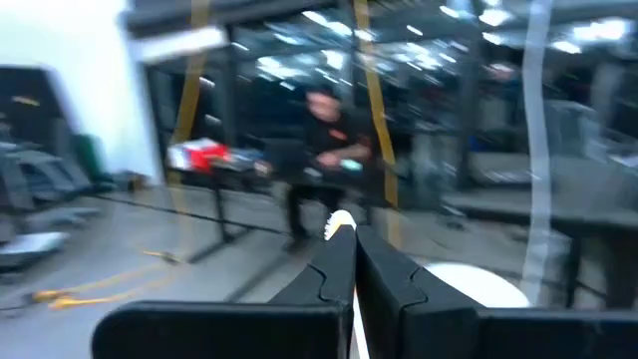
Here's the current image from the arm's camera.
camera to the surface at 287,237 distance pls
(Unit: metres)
Approx. 2.93 m
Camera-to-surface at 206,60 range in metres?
Approx. 3.84 m
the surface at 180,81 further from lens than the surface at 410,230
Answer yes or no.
Yes
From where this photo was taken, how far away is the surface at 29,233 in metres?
Approx. 2.97 m
